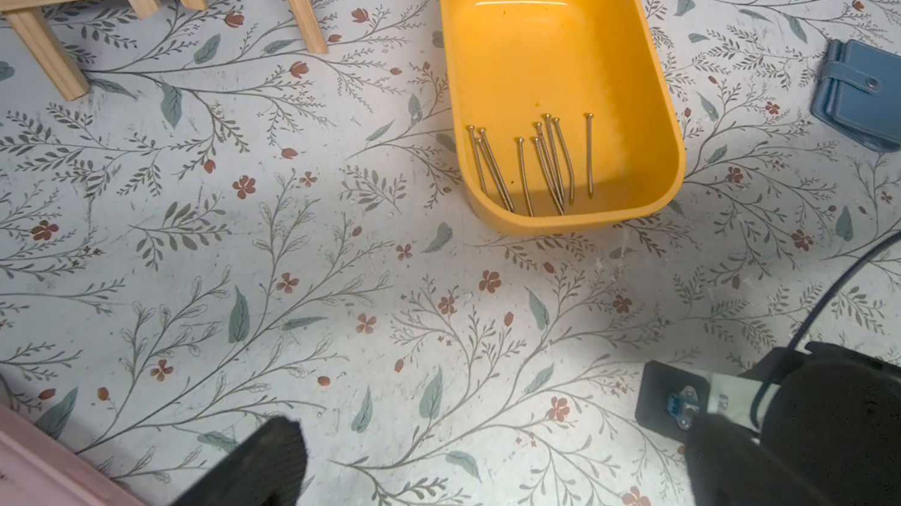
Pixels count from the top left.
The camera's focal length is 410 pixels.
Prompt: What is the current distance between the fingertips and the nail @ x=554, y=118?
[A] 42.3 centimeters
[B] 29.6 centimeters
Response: [B]

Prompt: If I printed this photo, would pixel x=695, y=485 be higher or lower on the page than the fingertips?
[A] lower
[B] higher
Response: [A]

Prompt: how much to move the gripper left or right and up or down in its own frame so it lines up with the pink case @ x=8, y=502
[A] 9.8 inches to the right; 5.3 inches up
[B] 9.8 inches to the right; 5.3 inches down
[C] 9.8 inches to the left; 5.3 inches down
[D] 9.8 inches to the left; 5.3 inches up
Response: [C]

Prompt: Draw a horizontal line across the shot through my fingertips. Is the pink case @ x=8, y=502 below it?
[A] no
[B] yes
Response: [B]

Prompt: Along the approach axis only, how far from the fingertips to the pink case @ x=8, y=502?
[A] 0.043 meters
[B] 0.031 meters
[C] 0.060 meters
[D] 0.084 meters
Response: [C]

